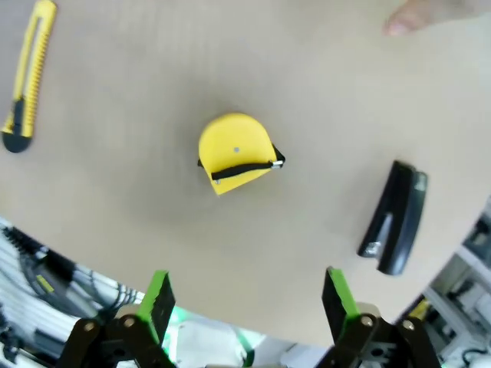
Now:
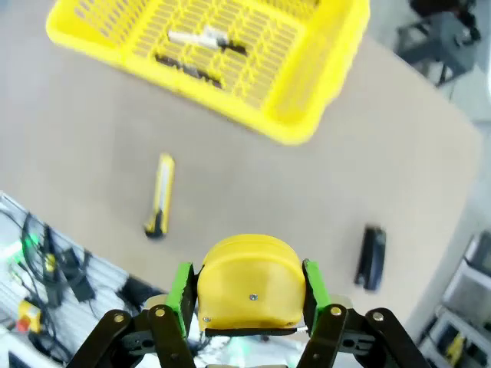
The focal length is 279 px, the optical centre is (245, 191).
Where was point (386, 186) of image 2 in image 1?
[433, 100]
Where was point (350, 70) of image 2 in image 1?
out of view
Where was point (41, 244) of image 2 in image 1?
out of view
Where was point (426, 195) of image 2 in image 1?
[475, 132]
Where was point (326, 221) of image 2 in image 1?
[332, 139]
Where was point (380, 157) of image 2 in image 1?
[430, 50]
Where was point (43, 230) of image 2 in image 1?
out of view
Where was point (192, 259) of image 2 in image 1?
[76, 188]
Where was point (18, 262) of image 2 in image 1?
out of view
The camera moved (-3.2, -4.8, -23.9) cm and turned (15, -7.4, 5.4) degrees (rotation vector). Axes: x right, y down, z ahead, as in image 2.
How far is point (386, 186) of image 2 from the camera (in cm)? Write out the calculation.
Match in image 1: (433, 100)
Lens distortion: too large to triangulate
Depth: about 48.0 cm
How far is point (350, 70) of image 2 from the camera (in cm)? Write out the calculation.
Match in image 1: out of view, so can't triangulate
Depth: about 44.5 cm
